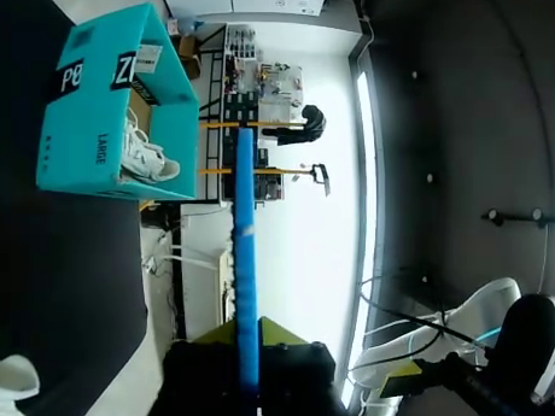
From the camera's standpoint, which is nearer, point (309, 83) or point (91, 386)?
point (91, 386)

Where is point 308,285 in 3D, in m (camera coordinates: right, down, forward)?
(0.417, 1.002, 3.216)

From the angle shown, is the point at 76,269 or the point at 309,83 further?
the point at 309,83

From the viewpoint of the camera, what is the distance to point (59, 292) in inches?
10.63

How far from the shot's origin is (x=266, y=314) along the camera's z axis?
314.0 cm

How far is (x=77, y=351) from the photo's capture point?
28.1cm

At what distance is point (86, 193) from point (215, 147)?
2869 millimetres

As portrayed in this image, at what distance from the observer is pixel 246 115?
2738mm

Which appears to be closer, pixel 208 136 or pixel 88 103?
pixel 88 103

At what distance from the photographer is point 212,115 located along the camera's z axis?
9.574 ft

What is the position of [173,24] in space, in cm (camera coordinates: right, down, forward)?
(-112.0, -218.4, 221.2)

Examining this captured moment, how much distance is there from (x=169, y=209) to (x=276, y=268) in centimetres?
156.0

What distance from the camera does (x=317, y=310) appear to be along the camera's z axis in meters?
3.227

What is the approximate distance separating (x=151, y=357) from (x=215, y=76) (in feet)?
11.631

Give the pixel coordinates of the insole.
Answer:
(243, 222)

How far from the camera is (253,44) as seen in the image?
9.642 feet

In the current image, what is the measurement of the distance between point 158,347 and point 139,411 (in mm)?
838

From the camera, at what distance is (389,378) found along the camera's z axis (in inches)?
5.68
